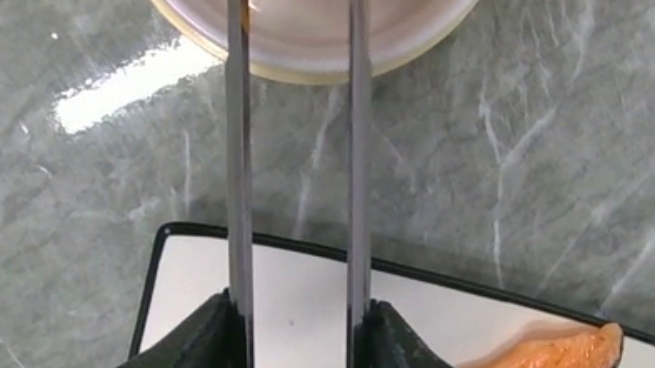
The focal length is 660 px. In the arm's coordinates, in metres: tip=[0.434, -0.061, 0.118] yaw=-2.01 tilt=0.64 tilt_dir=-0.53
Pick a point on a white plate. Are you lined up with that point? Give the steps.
White plate: pixel (462, 320)
Where the gripper would land if lowered straight down: (297, 213)
Error right in the image: about 0.063 m
Error up in the image: about -0.039 m
Image right, in the arm's axes = (cos(yaw), sin(yaw)) = (cos(-2.01), sin(-2.01)) = (-0.425, -0.905)
Image up, in the arm's axes = (-sin(yaw), cos(yaw)) = (0.905, -0.425)
Move = error right * image right + error up * image up = 0.063 * (-0.425, -0.905) + (-0.039) * (0.905, -0.425) = (-0.062, -0.040) m
Goal = tip + move = (0.434, -0.061) + (-0.062, -0.040) = (0.372, -0.101) m
Length of the move = sqrt((-0.062)^2 + (-0.040)^2) = 0.074 m
Lined up (within 0.02 m)? 0.074 >= 0.02, so no
